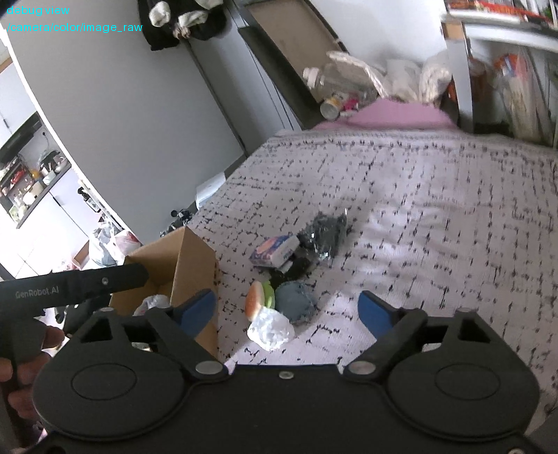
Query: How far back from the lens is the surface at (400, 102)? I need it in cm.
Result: The scene depth at the surface at (400, 102) is 54.8 cm.
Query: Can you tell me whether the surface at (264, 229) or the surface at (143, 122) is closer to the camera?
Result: Checking the surface at (264, 229) against the surface at (143, 122), the one with less depth is the surface at (264, 229).
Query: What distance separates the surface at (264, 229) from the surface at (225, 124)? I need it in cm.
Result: In the real scene, the surface at (264, 229) and the surface at (225, 124) are separated by 138.6 cm, point to point.
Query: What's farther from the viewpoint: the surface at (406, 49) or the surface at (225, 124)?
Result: Given the surface at (406, 49) and the surface at (225, 124), the farther one from the lens is the surface at (225, 124).
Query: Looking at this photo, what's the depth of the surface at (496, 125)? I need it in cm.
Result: The surface at (496, 125) lies at roughly 64.9 cm from the camera.
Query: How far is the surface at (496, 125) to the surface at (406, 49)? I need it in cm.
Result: The surface at (496, 125) and the surface at (406, 49) are 42.5 cm apart.
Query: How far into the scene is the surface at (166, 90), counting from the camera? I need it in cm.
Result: Looking through the camera, the surface at (166, 90) is about 123.0 cm away.
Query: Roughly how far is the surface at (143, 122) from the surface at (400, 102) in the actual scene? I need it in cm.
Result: The vector from the surface at (143, 122) to the surface at (400, 102) has a length of 127.3 cm.
